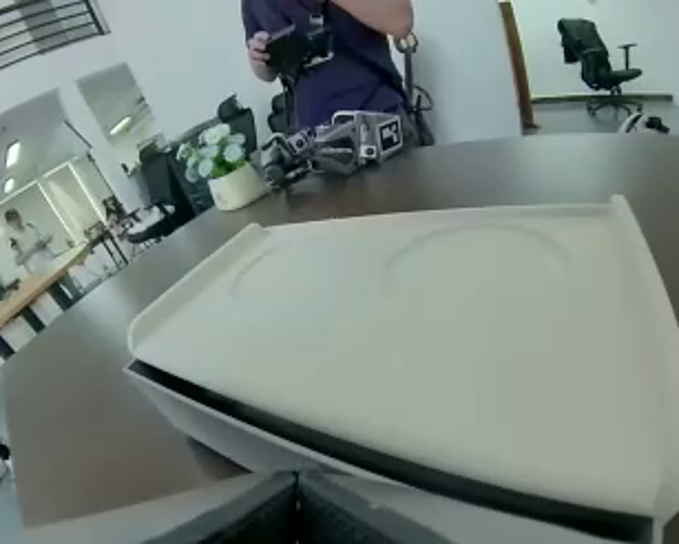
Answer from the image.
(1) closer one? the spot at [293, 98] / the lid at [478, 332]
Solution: The lid at [478, 332].
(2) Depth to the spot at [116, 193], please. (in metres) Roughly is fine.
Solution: Approximately 3.42m.
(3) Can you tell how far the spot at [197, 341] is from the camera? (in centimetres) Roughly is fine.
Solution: Approximately 16cm.
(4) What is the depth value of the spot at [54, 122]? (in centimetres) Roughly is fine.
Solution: Approximately 309cm.
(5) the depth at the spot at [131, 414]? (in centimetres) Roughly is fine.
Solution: Approximately 23cm.
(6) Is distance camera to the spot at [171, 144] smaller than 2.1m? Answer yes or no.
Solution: No.
